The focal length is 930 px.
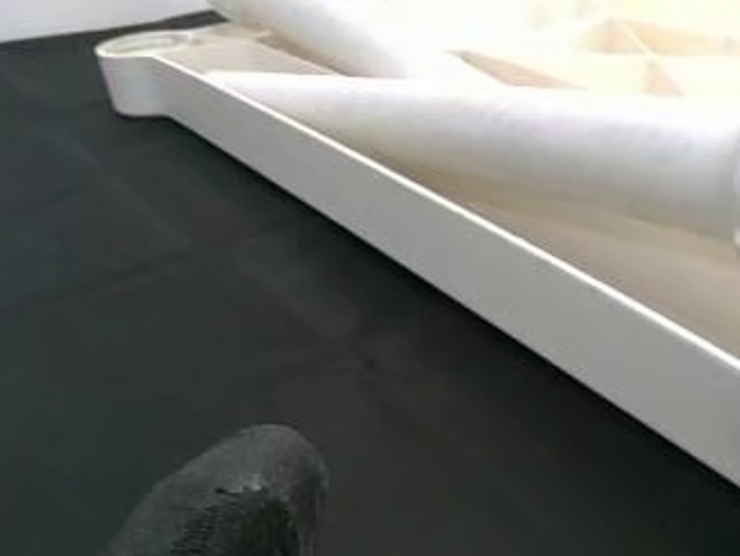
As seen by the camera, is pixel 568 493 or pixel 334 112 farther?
pixel 334 112

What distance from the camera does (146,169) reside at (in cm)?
45.7

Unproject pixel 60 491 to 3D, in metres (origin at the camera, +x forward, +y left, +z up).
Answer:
(0.263, 0.085, -0.059)

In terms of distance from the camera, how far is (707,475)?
22.8 centimetres

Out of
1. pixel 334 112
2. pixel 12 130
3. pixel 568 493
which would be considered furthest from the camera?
pixel 12 130

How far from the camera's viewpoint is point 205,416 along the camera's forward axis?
284mm

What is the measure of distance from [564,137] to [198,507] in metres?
0.217

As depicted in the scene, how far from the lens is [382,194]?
31.5 centimetres

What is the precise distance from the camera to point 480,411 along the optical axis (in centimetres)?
26.8

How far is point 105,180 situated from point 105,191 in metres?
0.013

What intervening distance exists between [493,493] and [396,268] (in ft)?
0.397

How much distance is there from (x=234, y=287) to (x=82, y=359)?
5.9 centimetres

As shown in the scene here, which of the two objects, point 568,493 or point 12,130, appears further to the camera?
point 12,130

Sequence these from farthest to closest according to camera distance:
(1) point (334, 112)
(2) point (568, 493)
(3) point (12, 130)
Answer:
(3) point (12, 130) > (1) point (334, 112) > (2) point (568, 493)

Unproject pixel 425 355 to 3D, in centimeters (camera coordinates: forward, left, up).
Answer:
(29.5, -1.8, -2.5)

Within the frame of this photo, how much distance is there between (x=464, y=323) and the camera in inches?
12.03

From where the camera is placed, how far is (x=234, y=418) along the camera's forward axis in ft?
0.925

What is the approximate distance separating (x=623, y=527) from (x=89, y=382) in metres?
0.176

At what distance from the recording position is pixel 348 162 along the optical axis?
0.329 m

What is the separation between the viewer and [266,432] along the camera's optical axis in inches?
3.90

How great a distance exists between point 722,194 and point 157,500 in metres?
0.181

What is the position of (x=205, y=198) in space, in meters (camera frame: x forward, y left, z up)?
(0.416, 0.070, 0.034)
